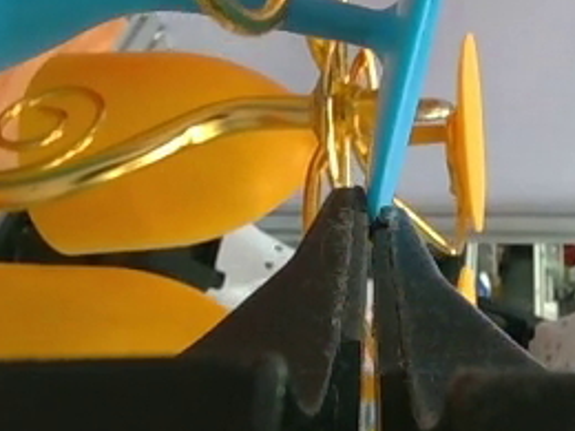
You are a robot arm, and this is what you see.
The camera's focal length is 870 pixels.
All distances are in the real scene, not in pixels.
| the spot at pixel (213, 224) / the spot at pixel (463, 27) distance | 20.9 inches |
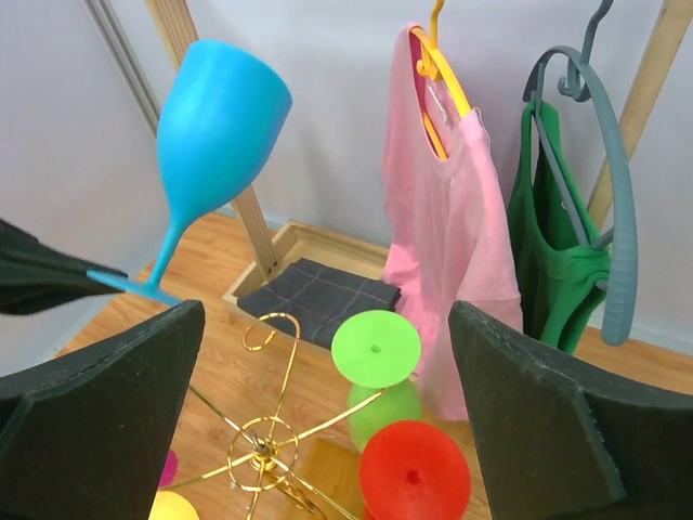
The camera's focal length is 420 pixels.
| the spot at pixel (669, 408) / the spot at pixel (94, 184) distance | 39.8 inches |
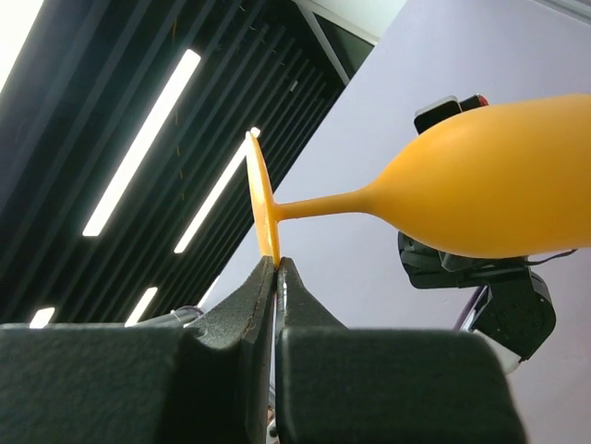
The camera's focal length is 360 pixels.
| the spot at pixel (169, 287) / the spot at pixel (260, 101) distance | 68.3 inches |
